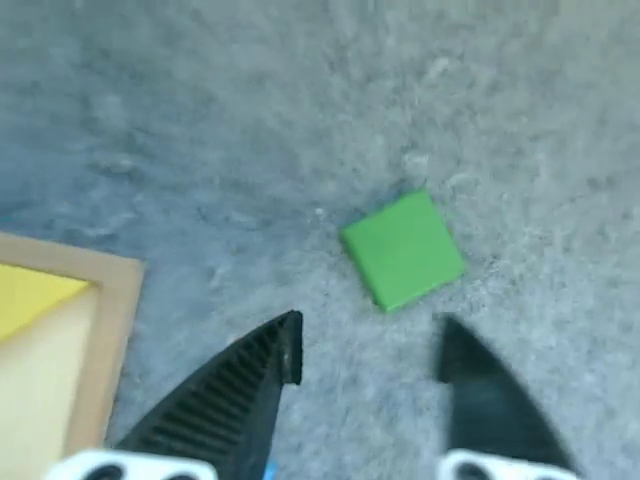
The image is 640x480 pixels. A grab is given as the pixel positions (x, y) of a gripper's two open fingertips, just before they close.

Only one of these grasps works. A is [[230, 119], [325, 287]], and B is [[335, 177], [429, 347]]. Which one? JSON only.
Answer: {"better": "B", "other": "misses"}

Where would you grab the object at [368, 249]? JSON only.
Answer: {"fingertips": [[332, 285], [469, 216]]}

